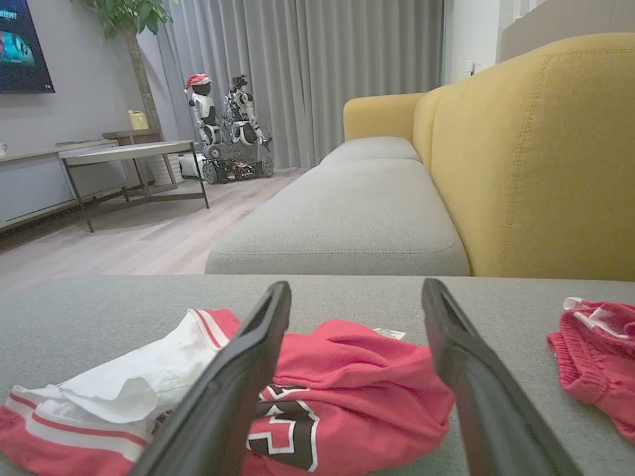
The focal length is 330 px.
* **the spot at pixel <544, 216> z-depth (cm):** 48
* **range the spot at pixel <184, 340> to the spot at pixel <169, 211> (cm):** 244
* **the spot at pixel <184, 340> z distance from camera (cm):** 29
